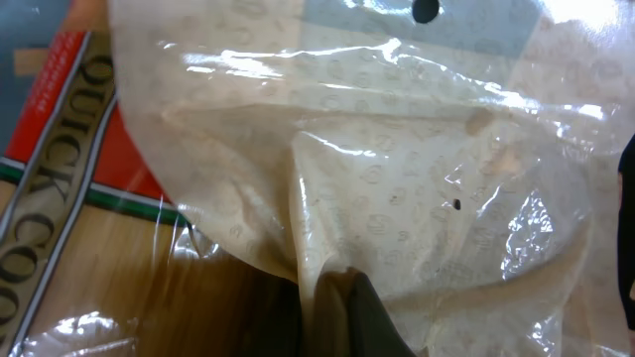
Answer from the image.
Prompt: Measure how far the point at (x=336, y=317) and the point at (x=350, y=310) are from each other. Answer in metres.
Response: 0.003 m

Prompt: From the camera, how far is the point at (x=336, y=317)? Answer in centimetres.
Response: 6.9 cm

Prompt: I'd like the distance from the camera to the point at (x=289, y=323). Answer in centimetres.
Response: 6.7 cm

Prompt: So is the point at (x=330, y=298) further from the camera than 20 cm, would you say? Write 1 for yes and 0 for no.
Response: 0

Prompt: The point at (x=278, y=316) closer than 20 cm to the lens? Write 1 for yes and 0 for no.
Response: 1

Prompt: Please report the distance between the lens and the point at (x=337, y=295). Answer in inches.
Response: 3.1 in

